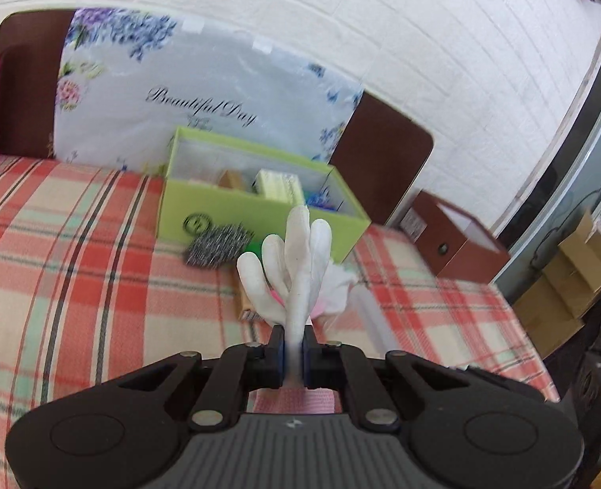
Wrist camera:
- Find the depth of the floral plastic pack at x=202, y=94. Reply in plain English.
- Relative to the camera, the floral plastic pack at x=202, y=94 sits at a depth of 38.1cm.
- Are the camera and the spot at x=220, y=94 separated by more than 50cm? (yes/no)
- no
